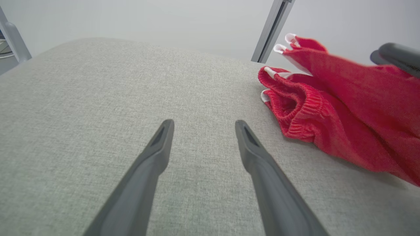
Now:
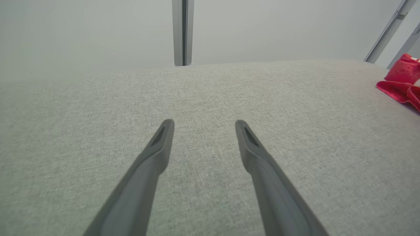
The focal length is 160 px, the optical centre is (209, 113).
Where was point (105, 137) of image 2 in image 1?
[242, 95]
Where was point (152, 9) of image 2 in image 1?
[253, 12]
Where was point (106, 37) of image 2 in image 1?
[209, 25]
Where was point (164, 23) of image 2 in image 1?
[258, 25]
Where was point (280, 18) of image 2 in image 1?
[364, 45]
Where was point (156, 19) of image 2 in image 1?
[253, 20]
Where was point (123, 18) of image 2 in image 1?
[228, 14]
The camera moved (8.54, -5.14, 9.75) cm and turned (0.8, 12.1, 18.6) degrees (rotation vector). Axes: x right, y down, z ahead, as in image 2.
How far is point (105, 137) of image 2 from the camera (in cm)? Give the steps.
Match in image 1: (242, 95)
Lens distortion: small
Corrected for the turn = (242, 95) rotated by (-0.8, -12.1, -18.6) degrees = (201, 93)
Disparity in x = 201 − 105 = 96 px
Pixels from centre = 201 − 209 = -8 px
Depth = (focal length × move right − pixels from centre × move ahead) ÷ disparity = (160 × 8.54 − (-8) × 9.75) ÷ 96 = (1366.4 − (-78)) ÷ 96 = 1444.4 ÷ 96 = 15.0 cm
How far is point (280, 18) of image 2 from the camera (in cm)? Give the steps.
Match in image 1: (364, 45)
Lens distortion: too large to triangulate
Estimated depth ≈ 59.3 cm
